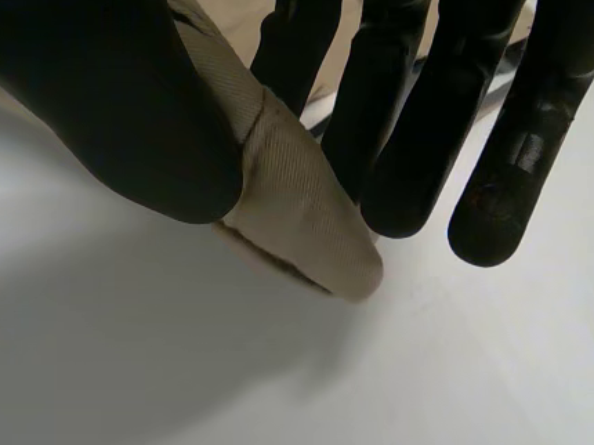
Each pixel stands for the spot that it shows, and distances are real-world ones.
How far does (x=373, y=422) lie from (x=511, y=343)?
8.9 cm

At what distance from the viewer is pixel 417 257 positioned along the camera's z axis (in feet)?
0.748

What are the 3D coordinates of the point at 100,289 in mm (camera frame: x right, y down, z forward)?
(-54, 19, 151)

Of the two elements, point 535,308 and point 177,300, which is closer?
point 177,300

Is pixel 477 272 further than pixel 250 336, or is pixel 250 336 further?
pixel 477 272

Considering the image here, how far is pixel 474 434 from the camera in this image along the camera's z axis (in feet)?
0.627

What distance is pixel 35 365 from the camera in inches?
5.22

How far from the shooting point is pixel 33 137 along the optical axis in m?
0.166

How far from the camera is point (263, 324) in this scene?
170 millimetres

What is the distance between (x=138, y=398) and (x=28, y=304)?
3.7cm

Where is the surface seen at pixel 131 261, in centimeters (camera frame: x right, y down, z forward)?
(-4.8, 1.2, 16.0)

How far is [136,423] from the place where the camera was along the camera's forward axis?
13.7 cm

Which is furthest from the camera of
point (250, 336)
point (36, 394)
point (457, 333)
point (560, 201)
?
point (560, 201)

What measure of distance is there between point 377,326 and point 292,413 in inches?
1.99

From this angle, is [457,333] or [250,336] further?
[457,333]

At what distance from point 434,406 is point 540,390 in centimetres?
6.5

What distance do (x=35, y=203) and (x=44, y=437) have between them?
0.064 meters

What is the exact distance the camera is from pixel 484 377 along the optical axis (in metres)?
0.208

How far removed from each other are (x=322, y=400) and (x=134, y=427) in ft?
0.190

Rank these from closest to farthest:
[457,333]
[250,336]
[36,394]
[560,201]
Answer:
[36,394]
[250,336]
[457,333]
[560,201]

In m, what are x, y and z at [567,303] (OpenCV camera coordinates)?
(0.137, 0.041, 0.267)

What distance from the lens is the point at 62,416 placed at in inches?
5.10

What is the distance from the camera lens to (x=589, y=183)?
36.4 cm
